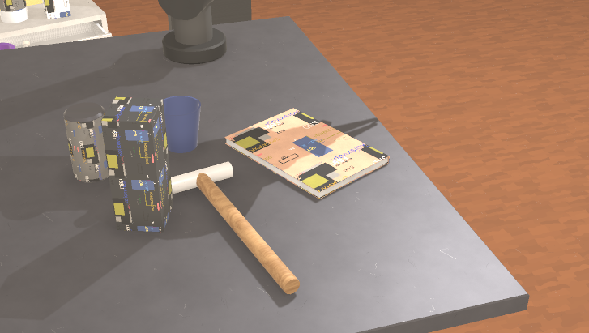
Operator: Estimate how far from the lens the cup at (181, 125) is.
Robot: Approx. 4.6 feet.
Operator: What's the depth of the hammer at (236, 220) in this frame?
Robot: Approx. 4.0 feet.
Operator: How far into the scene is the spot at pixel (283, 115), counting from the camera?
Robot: Approx. 5.0 feet.
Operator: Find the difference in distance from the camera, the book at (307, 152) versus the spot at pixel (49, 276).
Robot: Approx. 0.9 feet.
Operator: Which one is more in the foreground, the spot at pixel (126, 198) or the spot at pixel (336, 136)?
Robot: The spot at pixel (126, 198).
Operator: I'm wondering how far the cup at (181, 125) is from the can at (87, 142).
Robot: Approx. 0.6 feet.
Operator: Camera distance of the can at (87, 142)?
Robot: Approx. 4.3 feet.
